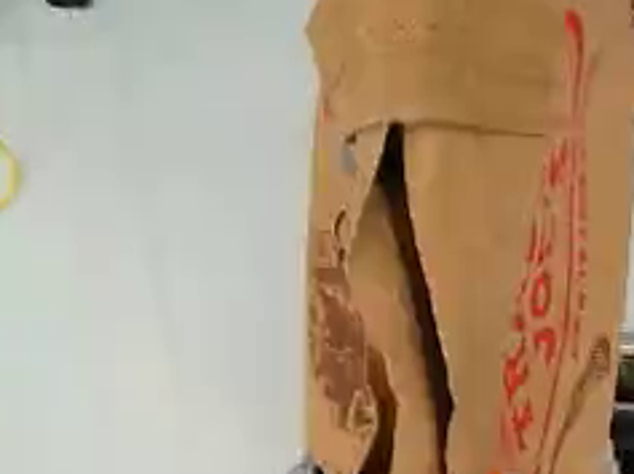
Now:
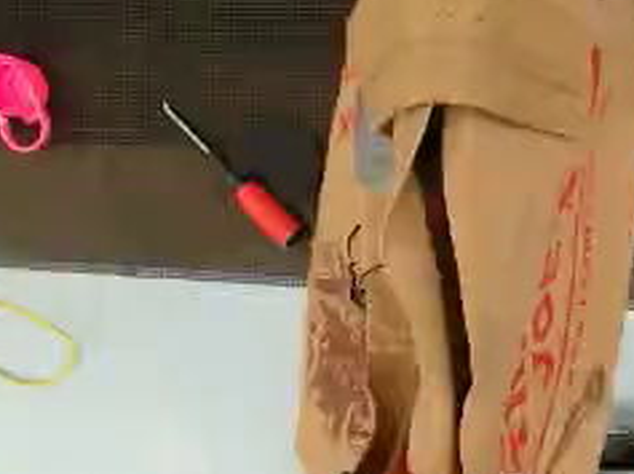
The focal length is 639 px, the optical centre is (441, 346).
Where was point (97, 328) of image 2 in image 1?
[38, 136]
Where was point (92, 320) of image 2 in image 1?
[30, 126]
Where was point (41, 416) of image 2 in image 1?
out of view
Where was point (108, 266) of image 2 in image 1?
out of view
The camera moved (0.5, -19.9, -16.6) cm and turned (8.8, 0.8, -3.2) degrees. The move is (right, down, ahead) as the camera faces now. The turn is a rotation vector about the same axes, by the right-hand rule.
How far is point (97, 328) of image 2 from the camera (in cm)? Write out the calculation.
Match in image 1: (38, 136)
Lens distortion: small
With the camera's turn undone = (38, 136) rotated by (-8.8, -0.8, 3.2) degrees = (51, 218)
Shift in y = 218 - 328 = -110 px
Pixels from centre = 218 - 346 = -128 px
Depth = (focal length · move down - pixels from centre · move ahead) / shift = (639 · (-19.9) - (-128) · (-16.6)) / (-110) = (-12716.1 - 2124.8) / (-110) = -14840.9 / (-110) = 134.9 cm
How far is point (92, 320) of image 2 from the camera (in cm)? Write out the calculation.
Match in image 1: (30, 126)
Lens distortion: small
With the camera's turn undone = (30, 126) rotated by (-8.8, -0.8, 3.2) degrees = (45, 208)
Shift in y = 208 - 320 = -112 px
Pixels from centre = 208 - 346 = -138 px
Depth = (focal length · move down - pixels from centre · move ahead) / shift = (639 · (-19.9) - (-138) · (-16.6)) / (-112) = (-12716.1 - 2290.8) / (-112) = -15006.9 / (-112) = 134.0 cm
